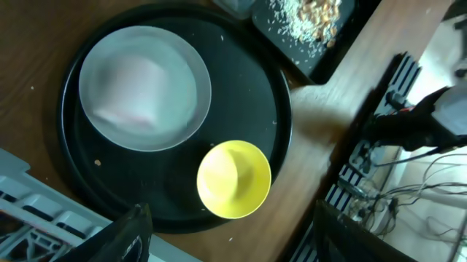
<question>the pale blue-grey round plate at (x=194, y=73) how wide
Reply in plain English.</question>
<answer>Something like 190 mm.</answer>
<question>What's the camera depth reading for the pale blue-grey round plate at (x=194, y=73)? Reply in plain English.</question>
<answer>387 mm or so.</answer>
